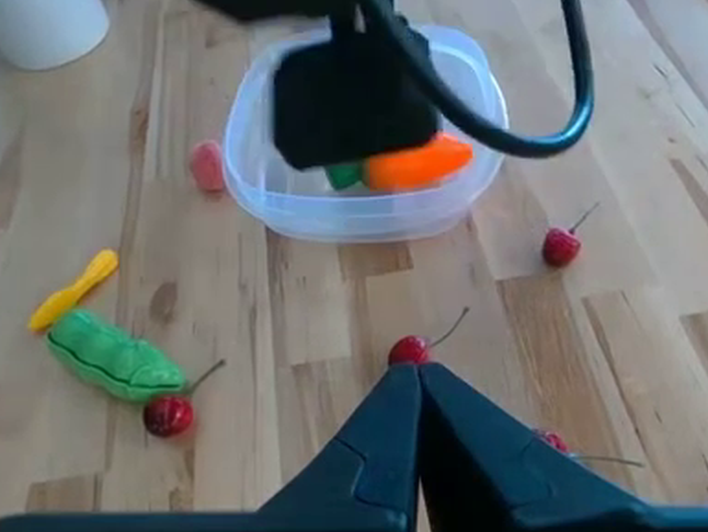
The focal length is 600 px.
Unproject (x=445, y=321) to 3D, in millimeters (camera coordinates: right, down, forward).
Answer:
(53, 32, 342)

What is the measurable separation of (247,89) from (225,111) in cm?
7.3

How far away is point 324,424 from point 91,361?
0.13 metres

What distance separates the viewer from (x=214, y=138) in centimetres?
46.5

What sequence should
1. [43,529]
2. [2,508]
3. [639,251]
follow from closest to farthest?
[43,529] → [2,508] → [639,251]

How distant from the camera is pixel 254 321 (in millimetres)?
358

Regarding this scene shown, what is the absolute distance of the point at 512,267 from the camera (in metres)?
0.36

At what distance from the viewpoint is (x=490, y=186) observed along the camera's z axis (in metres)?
0.40

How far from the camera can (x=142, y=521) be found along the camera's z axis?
0.04 meters

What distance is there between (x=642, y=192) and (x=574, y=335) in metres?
0.12

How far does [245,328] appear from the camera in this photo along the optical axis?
0.36 metres

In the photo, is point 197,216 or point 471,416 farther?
point 197,216

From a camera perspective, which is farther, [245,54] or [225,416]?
[245,54]

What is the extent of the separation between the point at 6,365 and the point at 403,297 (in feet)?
0.80

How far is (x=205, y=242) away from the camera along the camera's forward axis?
15.78 inches

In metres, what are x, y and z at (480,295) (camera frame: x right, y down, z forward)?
(0.074, 0.017, 0.349)

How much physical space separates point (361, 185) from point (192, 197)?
0.401 ft

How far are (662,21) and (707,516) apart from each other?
55.6cm

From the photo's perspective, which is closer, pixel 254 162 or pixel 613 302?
pixel 613 302

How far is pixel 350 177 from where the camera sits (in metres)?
0.40

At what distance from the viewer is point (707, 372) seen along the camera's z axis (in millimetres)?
305

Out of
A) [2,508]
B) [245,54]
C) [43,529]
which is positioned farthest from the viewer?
[245,54]

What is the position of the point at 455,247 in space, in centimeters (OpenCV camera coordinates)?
(6.3, -1.1, 37.2)
